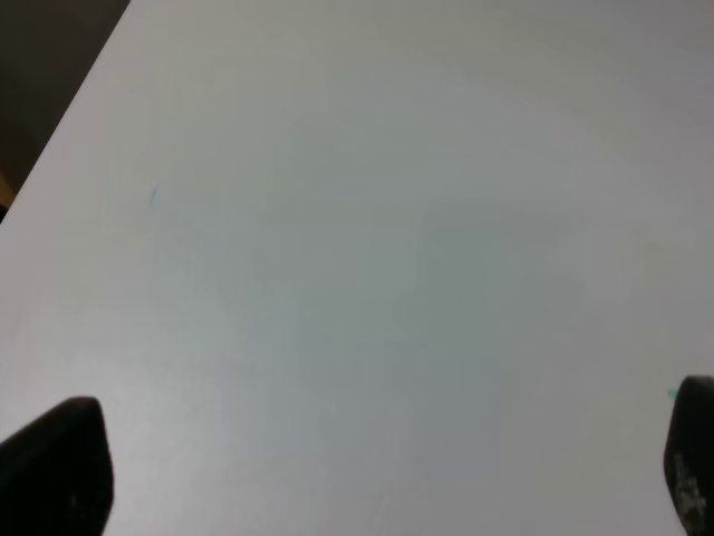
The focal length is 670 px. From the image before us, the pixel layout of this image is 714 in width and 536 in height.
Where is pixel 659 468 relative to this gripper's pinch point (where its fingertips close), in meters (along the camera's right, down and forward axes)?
(0.039, -0.002, -0.026)

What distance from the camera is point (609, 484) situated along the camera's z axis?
0.379 feet

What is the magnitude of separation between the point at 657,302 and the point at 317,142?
25.1cm

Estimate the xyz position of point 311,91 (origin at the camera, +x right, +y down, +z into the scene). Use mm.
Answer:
(-38, -137, 516)

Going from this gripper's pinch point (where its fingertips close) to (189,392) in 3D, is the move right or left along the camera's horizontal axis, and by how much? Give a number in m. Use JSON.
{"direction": "left", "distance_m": 0.097}

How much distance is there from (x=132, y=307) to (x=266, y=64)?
9.23 inches

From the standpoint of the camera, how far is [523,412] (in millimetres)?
379

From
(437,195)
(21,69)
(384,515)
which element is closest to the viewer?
(384,515)

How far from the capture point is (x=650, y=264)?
0.445 metres

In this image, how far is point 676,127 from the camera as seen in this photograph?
522mm

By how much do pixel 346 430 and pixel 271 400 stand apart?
0.044m

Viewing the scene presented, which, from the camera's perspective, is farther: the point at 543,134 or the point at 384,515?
the point at 543,134

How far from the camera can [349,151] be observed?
0.482 m

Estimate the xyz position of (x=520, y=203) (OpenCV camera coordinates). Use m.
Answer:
(0.108, -0.046, 0.465)

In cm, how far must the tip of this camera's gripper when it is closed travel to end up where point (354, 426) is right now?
24.9

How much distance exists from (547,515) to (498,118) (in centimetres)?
29.0

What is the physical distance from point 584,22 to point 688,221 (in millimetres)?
225

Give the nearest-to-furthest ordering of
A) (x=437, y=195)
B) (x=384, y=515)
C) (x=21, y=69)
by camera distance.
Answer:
(x=384, y=515)
(x=437, y=195)
(x=21, y=69)

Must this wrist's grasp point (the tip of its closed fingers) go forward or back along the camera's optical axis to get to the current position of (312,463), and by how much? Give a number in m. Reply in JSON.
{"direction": "forward", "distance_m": 0.229}

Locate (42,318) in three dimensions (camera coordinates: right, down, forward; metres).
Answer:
(-0.181, 0.027, 0.388)

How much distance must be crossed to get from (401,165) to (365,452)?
0.687 ft

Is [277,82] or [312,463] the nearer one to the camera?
[312,463]

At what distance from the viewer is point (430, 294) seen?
1.374 ft

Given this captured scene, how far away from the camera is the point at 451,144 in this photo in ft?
1.616

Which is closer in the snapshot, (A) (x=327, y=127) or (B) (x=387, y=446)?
(B) (x=387, y=446)

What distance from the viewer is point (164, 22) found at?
55.5 centimetres

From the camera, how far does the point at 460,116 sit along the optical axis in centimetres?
51.1
